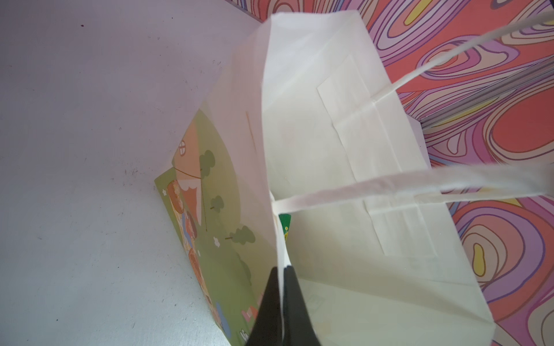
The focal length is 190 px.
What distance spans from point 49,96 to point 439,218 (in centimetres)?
45.5

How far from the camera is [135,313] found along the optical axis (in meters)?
0.230

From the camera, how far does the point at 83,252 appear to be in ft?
0.730

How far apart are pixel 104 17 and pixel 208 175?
362 mm

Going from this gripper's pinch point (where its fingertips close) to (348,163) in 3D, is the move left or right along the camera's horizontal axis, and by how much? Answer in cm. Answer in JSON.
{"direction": "right", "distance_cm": 6.9}

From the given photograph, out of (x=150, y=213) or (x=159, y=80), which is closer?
(x=150, y=213)

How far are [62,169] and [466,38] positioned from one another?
0.931 meters

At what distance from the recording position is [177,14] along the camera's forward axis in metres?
0.375

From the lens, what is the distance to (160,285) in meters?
0.249

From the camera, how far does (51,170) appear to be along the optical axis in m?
0.228

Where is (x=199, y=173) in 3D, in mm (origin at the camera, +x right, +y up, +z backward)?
(-62, -3, -152)

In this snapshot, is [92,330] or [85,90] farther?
[85,90]

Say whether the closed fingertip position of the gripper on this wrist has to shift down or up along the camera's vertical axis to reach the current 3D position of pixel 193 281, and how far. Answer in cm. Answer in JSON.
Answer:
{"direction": "down", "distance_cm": 9.3}

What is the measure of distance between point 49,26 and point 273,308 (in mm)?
438

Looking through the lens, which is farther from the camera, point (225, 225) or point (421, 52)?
point (421, 52)

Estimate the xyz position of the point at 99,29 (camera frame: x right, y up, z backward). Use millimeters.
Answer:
(-276, 203, -298)

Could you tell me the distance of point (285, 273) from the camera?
87mm

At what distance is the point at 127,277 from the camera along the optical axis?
0.235 metres

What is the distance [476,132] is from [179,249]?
1.008 m

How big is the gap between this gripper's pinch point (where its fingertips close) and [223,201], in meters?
0.059

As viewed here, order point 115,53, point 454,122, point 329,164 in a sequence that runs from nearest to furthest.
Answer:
1. point 329,164
2. point 115,53
3. point 454,122

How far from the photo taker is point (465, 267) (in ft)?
0.535

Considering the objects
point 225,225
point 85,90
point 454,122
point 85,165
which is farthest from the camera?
point 454,122

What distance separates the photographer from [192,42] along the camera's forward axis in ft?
1.230

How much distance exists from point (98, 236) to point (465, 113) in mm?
1120

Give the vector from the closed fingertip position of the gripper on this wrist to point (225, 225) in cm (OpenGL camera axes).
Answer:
(-3.7, 1.5, -4.1)

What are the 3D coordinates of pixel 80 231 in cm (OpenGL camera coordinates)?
(-23.2, -6.7, -22.6)
